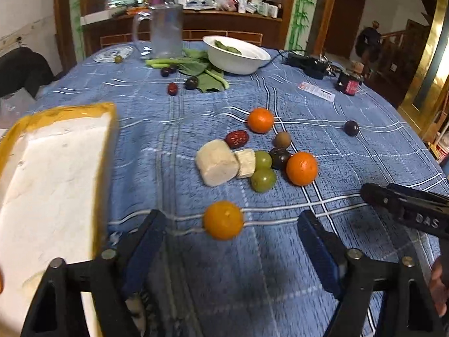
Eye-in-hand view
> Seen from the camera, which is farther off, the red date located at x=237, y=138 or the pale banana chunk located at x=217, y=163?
the red date
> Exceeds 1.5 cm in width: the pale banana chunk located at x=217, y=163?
yes
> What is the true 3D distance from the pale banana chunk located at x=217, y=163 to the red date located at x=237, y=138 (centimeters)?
6.4 cm
